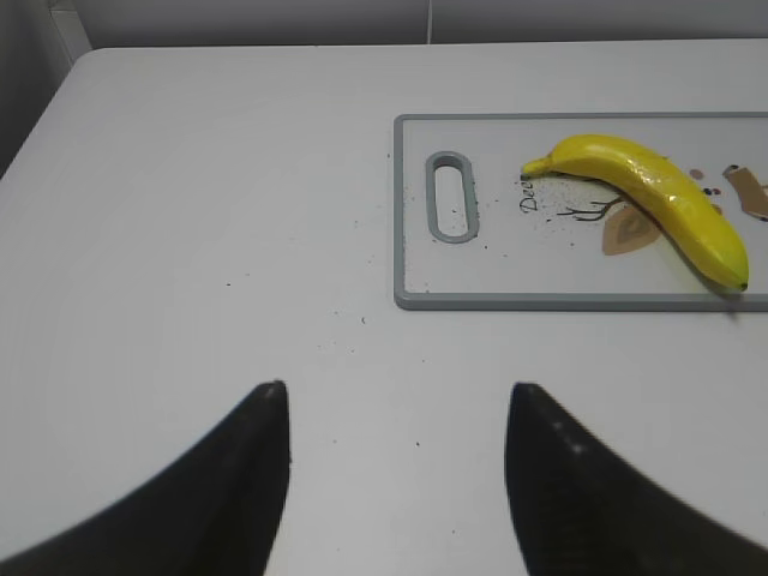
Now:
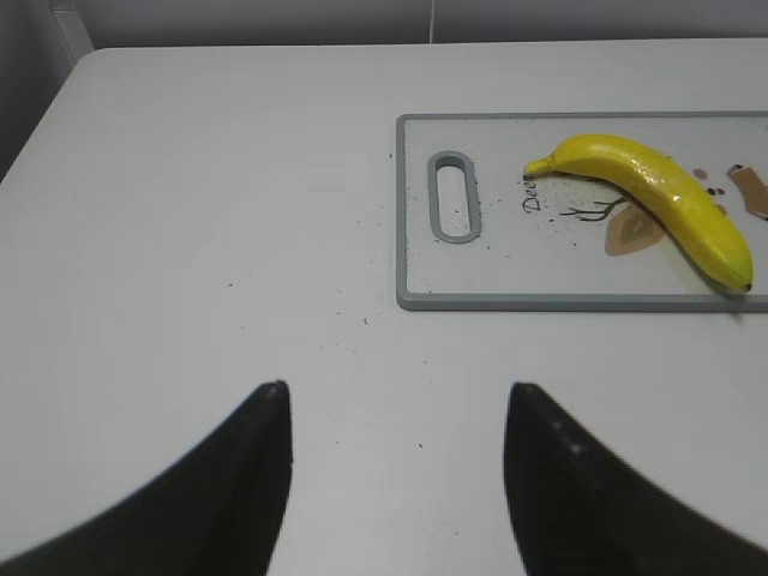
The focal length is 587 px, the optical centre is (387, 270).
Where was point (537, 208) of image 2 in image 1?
[534, 208]
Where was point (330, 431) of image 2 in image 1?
[329, 430]
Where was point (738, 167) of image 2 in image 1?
[734, 167]
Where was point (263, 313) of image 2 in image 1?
[261, 313]
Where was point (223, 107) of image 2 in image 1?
[221, 107]
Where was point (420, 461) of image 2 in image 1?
[418, 460]
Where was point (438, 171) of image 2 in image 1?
[436, 170]
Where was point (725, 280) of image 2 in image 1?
[721, 279]
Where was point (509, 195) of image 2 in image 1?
[506, 194]
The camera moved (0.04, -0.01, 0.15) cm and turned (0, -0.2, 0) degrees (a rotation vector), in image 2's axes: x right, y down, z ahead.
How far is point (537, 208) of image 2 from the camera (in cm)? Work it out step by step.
Same point in image 1: (534, 208)
Lens distortion: small
With the camera's turn undone = (534, 208) rotated by (0, 0.2, 0) degrees = (536, 208)
Parallax in x = 536 - 537 = -1 px, too small to triangulate
Depth by eye: about 47.6 cm
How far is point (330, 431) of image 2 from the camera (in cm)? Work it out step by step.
Same point in image 1: (329, 430)
Lens distortion: small
With the camera's turn undone = (329, 430) rotated by (0, 0.2, 0) degrees = (331, 430)
Parallax in x = 331 - 330 = 1 px, too small to triangulate
Depth by eye: about 36.1 cm
